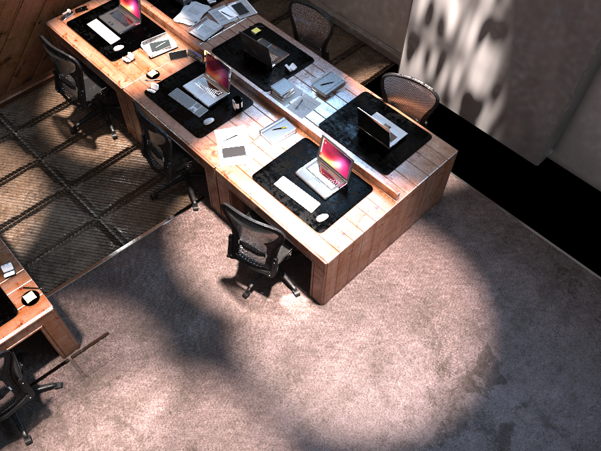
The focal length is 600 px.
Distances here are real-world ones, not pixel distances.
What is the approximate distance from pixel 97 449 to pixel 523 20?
505cm

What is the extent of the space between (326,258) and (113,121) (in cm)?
321

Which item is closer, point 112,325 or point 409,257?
point 112,325

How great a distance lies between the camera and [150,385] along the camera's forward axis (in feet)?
16.3

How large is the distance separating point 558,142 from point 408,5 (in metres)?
2.20

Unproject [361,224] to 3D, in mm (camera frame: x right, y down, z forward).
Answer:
(504, -6, 5010)

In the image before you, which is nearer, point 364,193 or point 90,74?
point 364,193

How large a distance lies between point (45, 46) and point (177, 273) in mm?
2508

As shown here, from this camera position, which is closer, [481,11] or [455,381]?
[455,381]

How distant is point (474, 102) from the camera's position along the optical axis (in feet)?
20.8

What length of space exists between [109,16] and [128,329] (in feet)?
11.1

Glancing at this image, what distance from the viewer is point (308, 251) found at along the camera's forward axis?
491 centimetres

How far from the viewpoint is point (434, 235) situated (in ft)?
19.2

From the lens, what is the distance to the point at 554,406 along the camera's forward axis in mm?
4907

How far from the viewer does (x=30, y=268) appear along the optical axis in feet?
18.3

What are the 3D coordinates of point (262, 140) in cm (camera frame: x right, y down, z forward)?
(-34, -78, 552)

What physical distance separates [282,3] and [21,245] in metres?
4.45

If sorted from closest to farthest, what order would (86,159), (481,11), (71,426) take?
(71,426) → (481,11) → (86,159)

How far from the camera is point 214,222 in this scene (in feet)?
19.3

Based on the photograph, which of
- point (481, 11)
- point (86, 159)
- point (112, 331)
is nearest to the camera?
point (112, 331)

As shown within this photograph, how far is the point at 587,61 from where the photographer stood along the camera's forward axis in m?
5.11

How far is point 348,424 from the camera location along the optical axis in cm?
480

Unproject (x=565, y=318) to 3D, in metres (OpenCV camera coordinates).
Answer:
(2.37, 0.83, 5.36)
